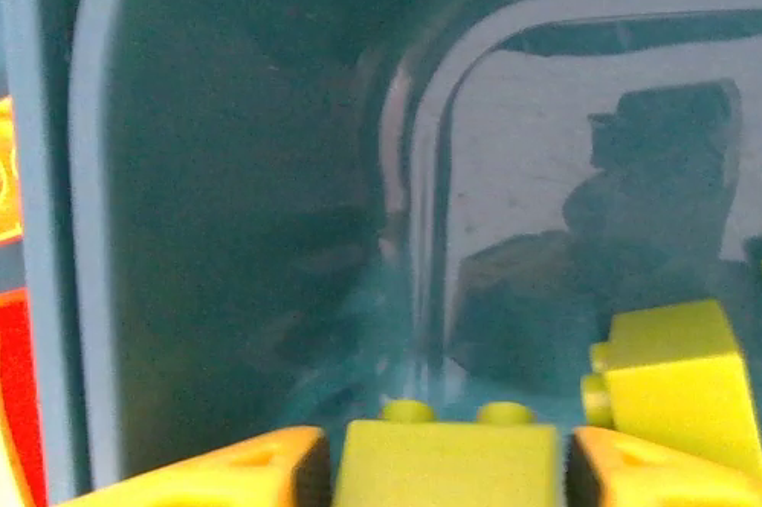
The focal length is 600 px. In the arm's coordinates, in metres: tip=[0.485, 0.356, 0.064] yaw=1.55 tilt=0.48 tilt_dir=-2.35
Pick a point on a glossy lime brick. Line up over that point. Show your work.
Glossy lime brick: at (440, 503)
Going straight down, the gripper lands at: (448, 454)
Offset right in the picture ≈ 0.003 m
Offset up in the picture ≈ -0.001 m
Picture right, in the arm's axes = (cos(yaw), sin(yaw)) = (cos(1.55), sin(1.55)) = (0.021, 1.000)
Picture up, in the arm's axes = (-sin(yaw), cos(yaw)) = (-1.000, 0.021)
Move = offset right × picture right + offset up × picture up = 0.003 × (0.021, 1.000) + (-0.001) × (-1.000, 0.021) = (0.001, 0.003) m
New position = tip + move = (0.485, 0.356) + (0.001, 0.003) = (0.486, 0.359) m
Distance to move = √(0.001² + 0.003²) = 0.003 m
Lined up before moving (within 0.02 m)? 0.003 < 0.02, so yes
